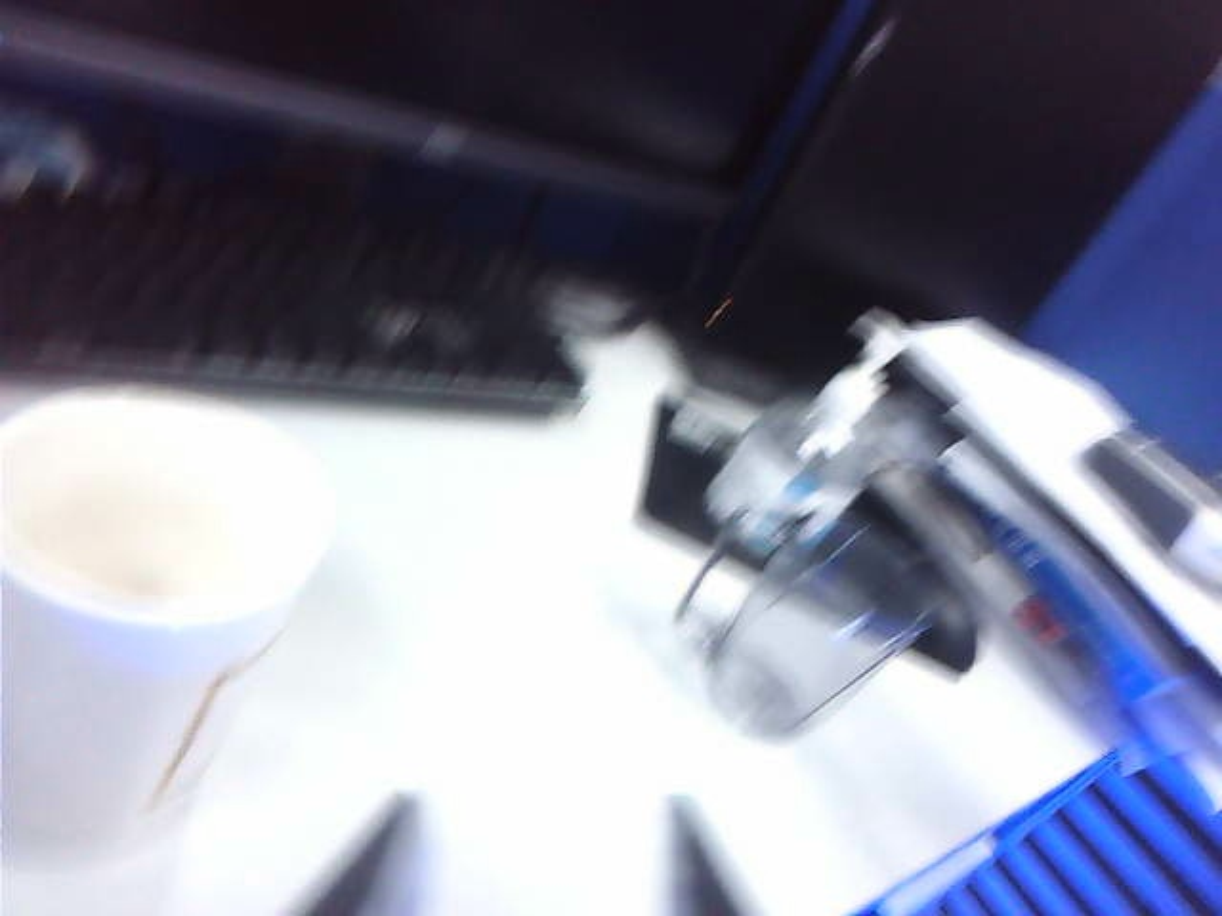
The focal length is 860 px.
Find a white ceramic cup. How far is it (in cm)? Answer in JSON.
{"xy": [132, 613], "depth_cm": 19.7}
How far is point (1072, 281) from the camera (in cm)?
89.9
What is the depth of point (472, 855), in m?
0.33
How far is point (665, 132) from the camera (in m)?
0.65
